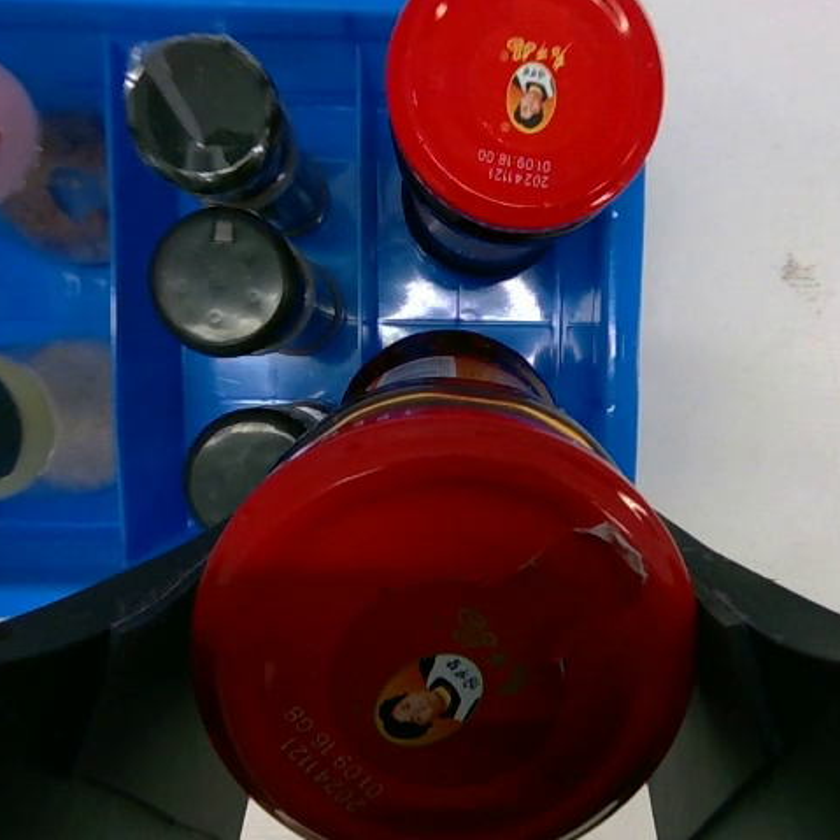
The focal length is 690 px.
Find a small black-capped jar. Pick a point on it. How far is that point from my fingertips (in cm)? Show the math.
Where the fingertips would meet: at (456, 508), depth ~ 14.9 cm
Small black-capped jar: at (234, 288), depth ~ 18.6 cm
Forward = object depth - fingertip depth = 18.6 - 14.9 = 3.7 cm
Right of the fingertips ~ -6.2 cm
Down from the fingertips ~ -5.5 cm
Total distance = sqrt(forward**2 + right**2 + down**2) = sqrt(3.7**2 + (-6.2)**2 + (-5.5)**2) = 9.1 cm
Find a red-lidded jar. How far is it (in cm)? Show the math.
Position in the image: (526, 102)
Edge pixels: (395, 136), (654, 136)
Size in the image = 654 - 395 = 259 px
Real size ~ 6.1 cm
Distance from the camera = focal length * real size / size in the image = 690 * 6.1 / 259 = 16.3 cm
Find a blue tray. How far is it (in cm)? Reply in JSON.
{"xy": [16, 555], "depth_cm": 25.6}
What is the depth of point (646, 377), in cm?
30.5
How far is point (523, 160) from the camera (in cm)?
15.8
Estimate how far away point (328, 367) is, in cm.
29.3
